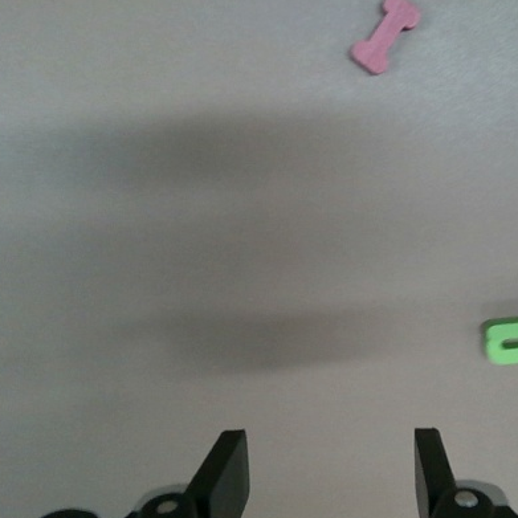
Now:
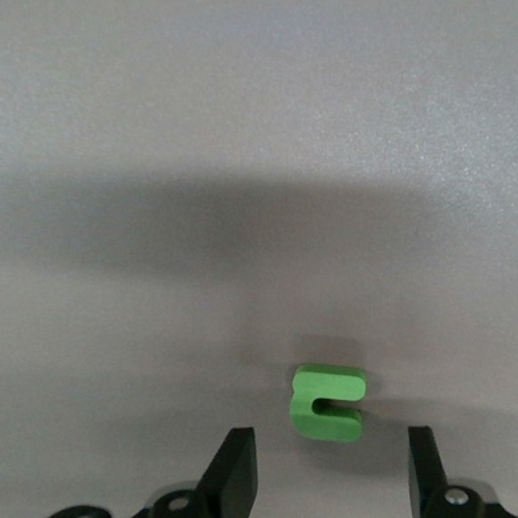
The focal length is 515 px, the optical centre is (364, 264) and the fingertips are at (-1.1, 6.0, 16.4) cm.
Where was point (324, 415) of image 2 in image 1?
[508, 349]
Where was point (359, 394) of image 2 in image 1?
out of view
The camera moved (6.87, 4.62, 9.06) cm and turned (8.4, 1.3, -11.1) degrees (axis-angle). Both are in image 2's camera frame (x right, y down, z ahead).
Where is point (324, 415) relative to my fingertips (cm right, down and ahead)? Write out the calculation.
Match in image 1: (508, 349)
Lens distortion: small
Corrected for the turn = (508, 349) rotated by (-8.4, -1.3, 11.1) degrees = (474, 454)
Disparity in x = 474 - 324 = 150 px
Pixels from centre = 474 - 364 = 110 px
Depth = (focal length * move right - pixels from centre * move ahead) / disparity = (515 * 6.87 - 110 * 9.06) / 150 = (3538.05 - 996.6) / 150 = 2541.45 / 150 = 16.9 cm
Right of the camera = (x - centre x) * depth / focal length = (324 - 364) * 16.9 / 515 = -1.3 cm
Down from the camera = (y - centre y) * depth / focal length = (415 - 264) * 16.9 / 515 = 5.0 cm
Offset = (right, down, depth) - fingertips = (-1.3, 5.0, 16.9) - (-1.1, 6.0, 16.4) = (-0.2, -1.0, 0.5) cm
Between the fingers? maybe
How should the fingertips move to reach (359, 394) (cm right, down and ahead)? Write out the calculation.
Match in image 1: out of view, so can't triangulate
Estimated depth ≈ 16.6 cm
Right of the camera = (x - centre x) * depth / focal length = (359 - 364) * 16.6 / 515 = -0.2 cm
Down from the camera = (y - centre y) * depth / focal length = (394 - 264) * 16.6 / 515 = 4.2 cm
Offset = (right, down, depth) - fingertips = (-0.2, 4.2, 16.6) - (-1.1, 6.0, 16.4) = (0.9, -1.8, 0.2) cm
Between the fingers? maybe
